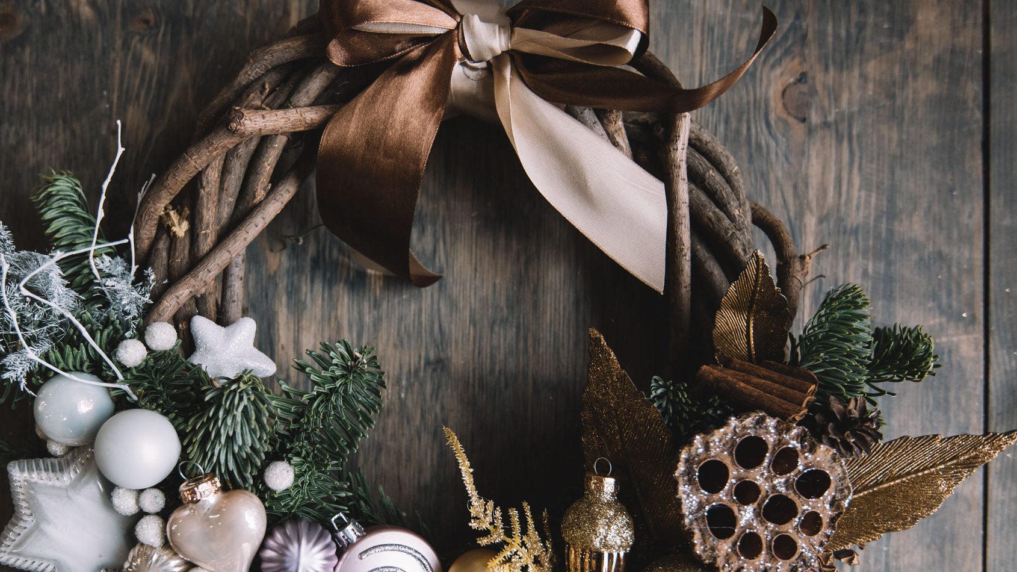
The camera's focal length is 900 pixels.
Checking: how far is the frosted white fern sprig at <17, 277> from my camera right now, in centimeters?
44.0 cm.
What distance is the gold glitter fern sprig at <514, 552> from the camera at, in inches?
16.0 in.
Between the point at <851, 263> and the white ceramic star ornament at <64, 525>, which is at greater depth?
The point at <851, 263>.
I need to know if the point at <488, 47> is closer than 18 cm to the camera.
Nope.
